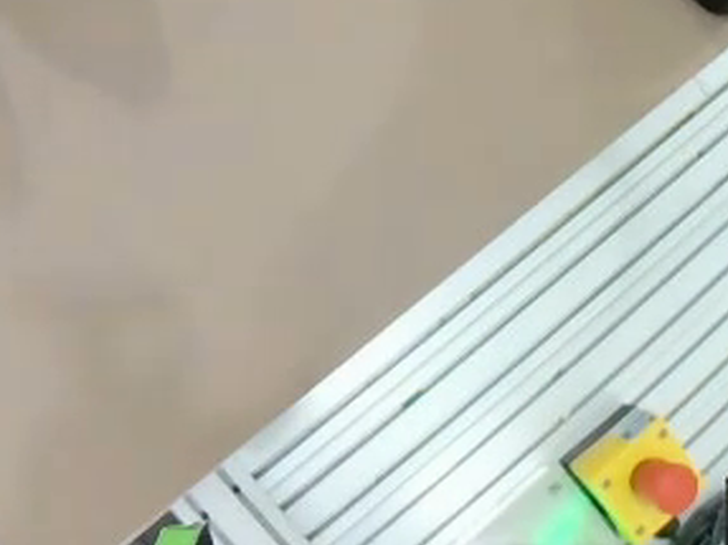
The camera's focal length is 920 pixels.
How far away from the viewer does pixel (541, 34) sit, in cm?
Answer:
53.8
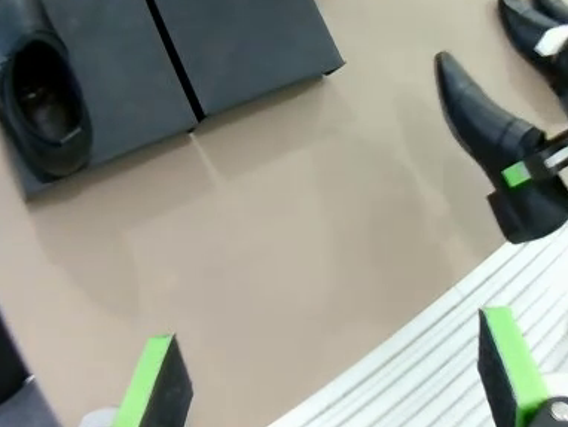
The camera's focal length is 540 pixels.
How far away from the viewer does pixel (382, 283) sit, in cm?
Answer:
67.6
